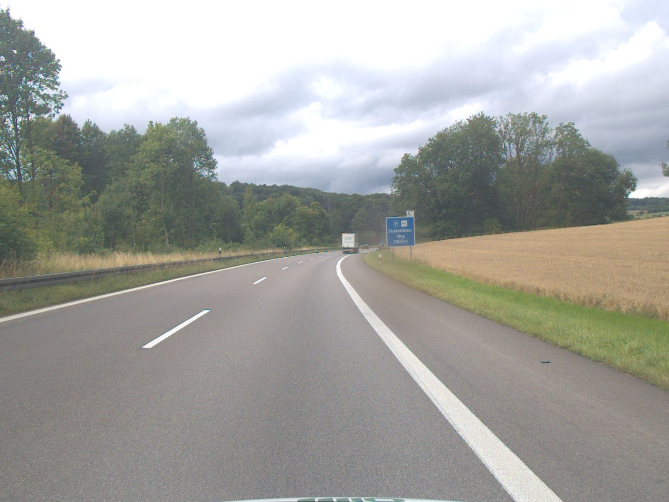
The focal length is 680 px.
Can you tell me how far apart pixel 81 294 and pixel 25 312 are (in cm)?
428

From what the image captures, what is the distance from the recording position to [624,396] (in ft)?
24.1

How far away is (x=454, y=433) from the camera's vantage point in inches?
226

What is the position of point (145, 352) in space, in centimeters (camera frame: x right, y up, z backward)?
(-275, -141, -978)

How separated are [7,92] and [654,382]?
50529mm

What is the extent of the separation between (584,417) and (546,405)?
0.53 m

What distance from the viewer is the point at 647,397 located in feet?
24.1

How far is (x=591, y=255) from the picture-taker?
152 ft

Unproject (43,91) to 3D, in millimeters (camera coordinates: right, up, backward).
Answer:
(-23134, 12070, -52966)

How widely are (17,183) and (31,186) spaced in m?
5.75

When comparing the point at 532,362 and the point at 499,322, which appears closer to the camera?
the point at 532,362

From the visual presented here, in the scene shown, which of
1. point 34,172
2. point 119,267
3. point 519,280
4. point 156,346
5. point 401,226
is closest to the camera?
point 156,346

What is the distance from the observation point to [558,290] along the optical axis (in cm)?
2908

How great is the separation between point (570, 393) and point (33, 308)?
13092 mm

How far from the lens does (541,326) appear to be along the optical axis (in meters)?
13.0

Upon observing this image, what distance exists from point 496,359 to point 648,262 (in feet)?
96.5

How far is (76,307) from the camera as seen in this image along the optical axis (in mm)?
16930

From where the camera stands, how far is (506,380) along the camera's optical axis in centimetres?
804

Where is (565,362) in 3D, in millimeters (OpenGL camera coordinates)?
(3170, -1463, -9356)

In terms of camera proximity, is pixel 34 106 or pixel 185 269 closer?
pixel 185 269

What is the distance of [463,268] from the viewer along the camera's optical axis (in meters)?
48.7

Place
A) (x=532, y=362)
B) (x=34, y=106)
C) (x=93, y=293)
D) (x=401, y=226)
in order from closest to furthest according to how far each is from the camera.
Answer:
(x=532, y=362) < (x=93, y=293) < (x=34, y=106) < (x=401, y=226)

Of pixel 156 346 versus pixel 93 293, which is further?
pixel 93 293
